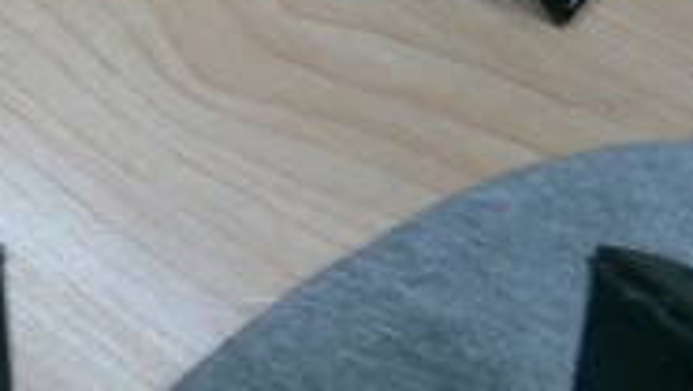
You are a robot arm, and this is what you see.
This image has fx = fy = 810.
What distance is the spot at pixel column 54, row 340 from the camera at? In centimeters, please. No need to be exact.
13 cm

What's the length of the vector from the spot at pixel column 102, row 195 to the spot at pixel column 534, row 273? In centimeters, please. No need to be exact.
8 cm

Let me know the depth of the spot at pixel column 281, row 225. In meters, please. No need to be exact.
0.14 m

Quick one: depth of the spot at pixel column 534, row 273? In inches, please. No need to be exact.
5 in

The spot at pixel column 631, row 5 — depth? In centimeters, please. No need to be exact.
18 cm

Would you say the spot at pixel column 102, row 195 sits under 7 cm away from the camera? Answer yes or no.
no

